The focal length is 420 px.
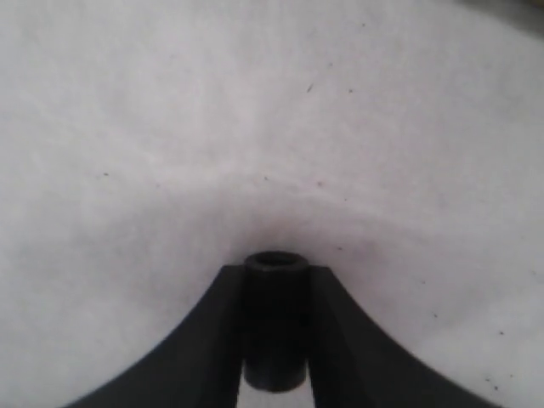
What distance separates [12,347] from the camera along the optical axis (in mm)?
139

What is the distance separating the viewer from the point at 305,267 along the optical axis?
11.5cm

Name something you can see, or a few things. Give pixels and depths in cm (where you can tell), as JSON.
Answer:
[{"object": "worktop", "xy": [256, 128]}, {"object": "black sleeve", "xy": [277, 327], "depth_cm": 10.9}]

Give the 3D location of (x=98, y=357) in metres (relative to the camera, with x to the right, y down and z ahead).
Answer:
(-0.058, 0.057, 0.140)

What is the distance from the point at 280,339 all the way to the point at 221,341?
0.109 feet

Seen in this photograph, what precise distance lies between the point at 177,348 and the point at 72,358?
3.33 inches

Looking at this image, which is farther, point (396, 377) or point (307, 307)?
point (307, 307)

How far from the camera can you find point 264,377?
0.362 feet

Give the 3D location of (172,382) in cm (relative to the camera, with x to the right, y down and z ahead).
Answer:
(-1.5, 3.0, 6.4)

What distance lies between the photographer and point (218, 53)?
5.17 inches

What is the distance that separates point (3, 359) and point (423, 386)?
0.447 ft

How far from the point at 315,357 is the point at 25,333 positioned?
0.10m

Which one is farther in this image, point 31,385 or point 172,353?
point 31,385

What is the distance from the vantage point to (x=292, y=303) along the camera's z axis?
4.31 inches

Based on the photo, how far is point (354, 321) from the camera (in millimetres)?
87

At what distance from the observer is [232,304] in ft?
0.31

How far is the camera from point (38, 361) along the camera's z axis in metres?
0.14
